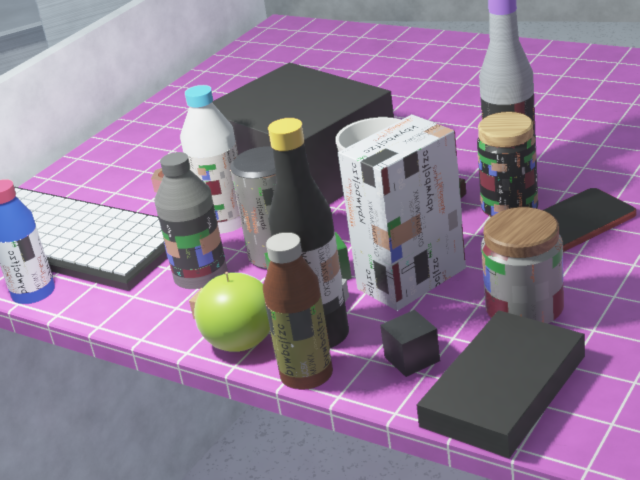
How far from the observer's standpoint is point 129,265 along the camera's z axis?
4.107ft

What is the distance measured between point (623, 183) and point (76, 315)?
63.4 centimetres

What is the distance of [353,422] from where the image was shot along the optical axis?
101.9cm

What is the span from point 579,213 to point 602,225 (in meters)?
0.035

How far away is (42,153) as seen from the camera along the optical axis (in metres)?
1.552

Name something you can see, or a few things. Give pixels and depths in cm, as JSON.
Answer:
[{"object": "keyboard", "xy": [96, 239], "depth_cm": 131.1}, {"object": "bottle", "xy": [296, 315], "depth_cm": 100.8}]

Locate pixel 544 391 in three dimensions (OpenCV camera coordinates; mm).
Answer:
(194, 131, 972)

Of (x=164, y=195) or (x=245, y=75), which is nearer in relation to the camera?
(x=164, y=195)

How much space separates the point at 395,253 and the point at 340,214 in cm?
22.2

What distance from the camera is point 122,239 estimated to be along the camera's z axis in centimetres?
130.3

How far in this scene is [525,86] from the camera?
1.240 meters

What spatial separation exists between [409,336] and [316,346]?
3.40 inches

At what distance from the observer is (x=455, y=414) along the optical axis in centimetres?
95.4

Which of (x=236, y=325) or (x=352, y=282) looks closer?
(x=236, y=325)

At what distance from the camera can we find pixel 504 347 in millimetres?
1022

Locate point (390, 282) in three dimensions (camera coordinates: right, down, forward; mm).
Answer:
(71, 43, 1125)

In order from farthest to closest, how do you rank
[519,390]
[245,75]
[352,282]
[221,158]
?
[245,75] > [221,158] > [352,282] > [519,390]

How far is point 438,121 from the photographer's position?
4.890 ft
